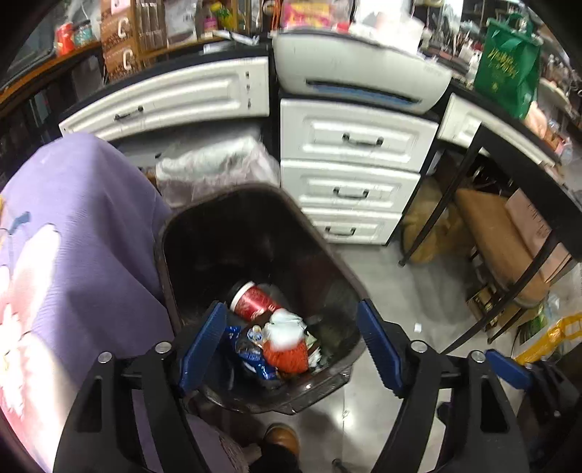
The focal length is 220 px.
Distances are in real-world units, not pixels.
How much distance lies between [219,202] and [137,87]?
43.1cm

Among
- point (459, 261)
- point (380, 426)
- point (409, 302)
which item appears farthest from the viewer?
point (459, 261)

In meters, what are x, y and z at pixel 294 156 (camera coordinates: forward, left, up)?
(0.565, -0.007, 0.233)

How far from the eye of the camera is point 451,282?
0.823m

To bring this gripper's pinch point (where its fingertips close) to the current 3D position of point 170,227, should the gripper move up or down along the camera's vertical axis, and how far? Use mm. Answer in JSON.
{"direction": "up", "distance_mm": 58}

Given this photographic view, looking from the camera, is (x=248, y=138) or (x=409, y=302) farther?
(x=409, y=302)

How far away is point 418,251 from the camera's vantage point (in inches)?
31.07

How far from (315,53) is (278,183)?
0.367m

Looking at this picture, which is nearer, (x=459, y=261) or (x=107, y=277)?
(x=107, y=277)

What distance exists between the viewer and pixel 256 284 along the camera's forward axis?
0.519 meters

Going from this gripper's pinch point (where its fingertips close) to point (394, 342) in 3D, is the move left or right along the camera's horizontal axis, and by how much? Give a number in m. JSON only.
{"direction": "right", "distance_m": 0.041}

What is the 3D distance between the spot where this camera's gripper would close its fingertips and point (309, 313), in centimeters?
30.1

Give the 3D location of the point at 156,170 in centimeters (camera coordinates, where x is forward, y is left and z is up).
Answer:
(56.4, 41.2, 22.5)

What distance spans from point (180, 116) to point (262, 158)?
0.251m

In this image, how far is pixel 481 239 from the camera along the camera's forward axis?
42.7cm

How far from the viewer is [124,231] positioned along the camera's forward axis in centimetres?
15.5

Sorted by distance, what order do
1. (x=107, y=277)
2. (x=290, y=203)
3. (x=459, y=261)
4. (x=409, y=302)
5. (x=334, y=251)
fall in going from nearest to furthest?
(x=107, y=277)
(x=334, y=251)
(x=290, y=203)
(x=409, y=302)
(x=459, y=261)

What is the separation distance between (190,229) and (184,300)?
12.2 cm

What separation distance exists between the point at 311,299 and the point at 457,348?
0.750 meters

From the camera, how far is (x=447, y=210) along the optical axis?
0.763 meters

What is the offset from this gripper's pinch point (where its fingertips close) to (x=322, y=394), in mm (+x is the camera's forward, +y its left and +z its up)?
(48, -29, -109)

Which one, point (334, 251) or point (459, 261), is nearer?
point (334, 251)

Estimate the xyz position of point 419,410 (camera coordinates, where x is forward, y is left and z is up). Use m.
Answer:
(0.042, -0.036, -0.047)

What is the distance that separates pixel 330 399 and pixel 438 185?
94.9 cm

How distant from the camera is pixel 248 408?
16.2 cm

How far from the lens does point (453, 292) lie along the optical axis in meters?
0.791

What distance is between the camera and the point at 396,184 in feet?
2.002
